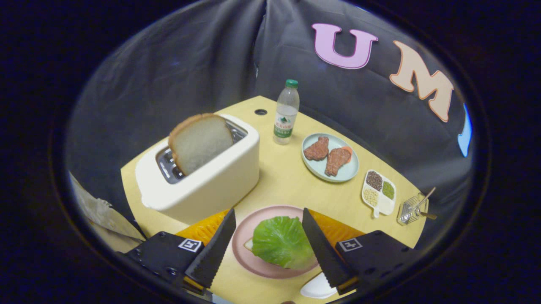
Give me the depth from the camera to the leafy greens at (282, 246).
The leafy greens at (282, 246) appears at a camera distance of 15.3 centimeters.

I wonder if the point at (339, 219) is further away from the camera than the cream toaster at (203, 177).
yes

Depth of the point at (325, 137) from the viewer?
The point at (325, 137) appears at a camera distance of 46.9 centimeters.

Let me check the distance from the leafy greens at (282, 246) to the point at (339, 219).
The point at (339, 219) lies at a distance from the leafy greens at (282, 246) of about 21.0 centimeters.

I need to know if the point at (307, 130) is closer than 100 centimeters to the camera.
yes

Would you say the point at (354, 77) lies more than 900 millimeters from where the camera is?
no

